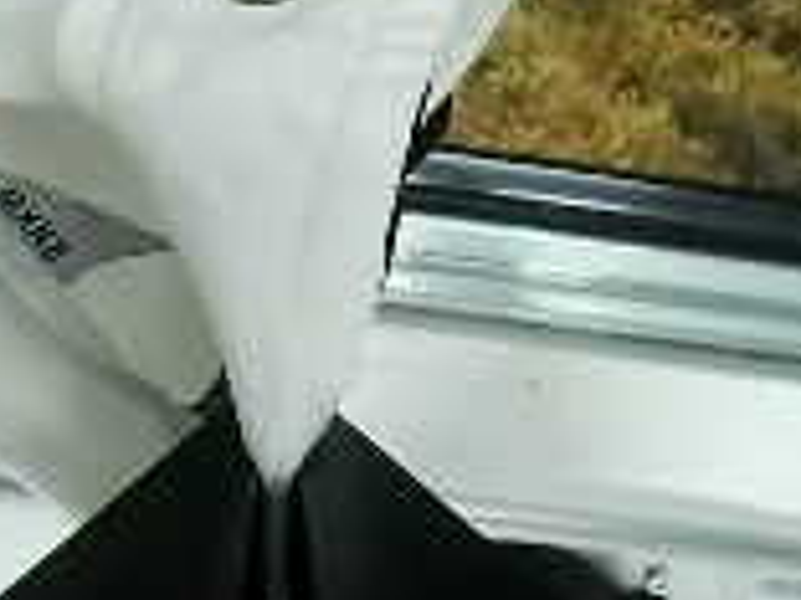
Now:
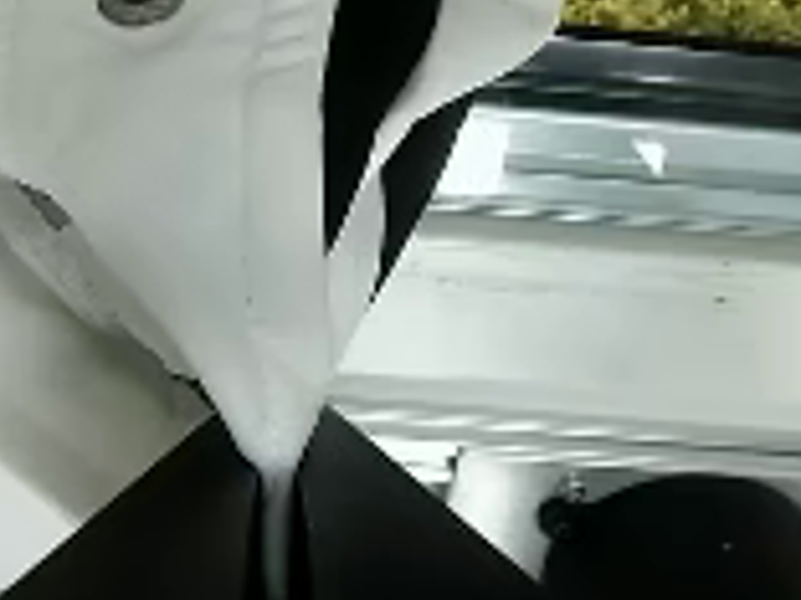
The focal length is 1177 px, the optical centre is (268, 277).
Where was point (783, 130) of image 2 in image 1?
[573, 233]
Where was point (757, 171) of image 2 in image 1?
[555, 267]
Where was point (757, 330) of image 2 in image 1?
[563, 413]
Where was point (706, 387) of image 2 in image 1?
[522, 465]
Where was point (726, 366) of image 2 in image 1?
[539, 446]
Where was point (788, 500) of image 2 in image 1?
[601, 571]
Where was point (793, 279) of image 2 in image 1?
[590, 366]
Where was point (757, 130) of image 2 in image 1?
[552, 231]
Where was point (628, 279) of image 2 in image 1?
[452, 358]
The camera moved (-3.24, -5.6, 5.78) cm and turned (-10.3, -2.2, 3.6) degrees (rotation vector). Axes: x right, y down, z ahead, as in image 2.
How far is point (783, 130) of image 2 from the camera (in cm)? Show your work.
Match in image 1: (573, 233)
Lens distortion: small
With the camera's turn undone = (573, 233) rotated by (10.3, 2.2, -3.6) degrees = (620, -6)
Parallax in x = 620 - 783 = -163 px
Pixels from centre = 620 - 268 = 352 px
Depth = (focal length × move right - pixels from centre × move ahead) / parallax = (1177 × (-3.24) - 352 × 5.78) / (-163) = (-3813.48 - 2034.56) / (-163) = -5848.04 / (-163) = 35.9 cm
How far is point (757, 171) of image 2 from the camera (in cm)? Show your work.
Match in image 1: (555, 267)
Lens distortion: small
With the camera's turn undone = (555, 267) rotated by (10.3, 2.2, -3.6) degrees = (602, 31)
Parallax in x = 602 - 757 = -155 px
Pixels from centre = 602 - 268 = 334 px
Depth = (focal length × move right - pixels from centre × move ahead) / parallax = (1177 × (-3.24) - 334 × 5.78) / (-155) = (-3813.48 - 1930.52) / (-155) = -5744 / (-155) = 37.1 cm
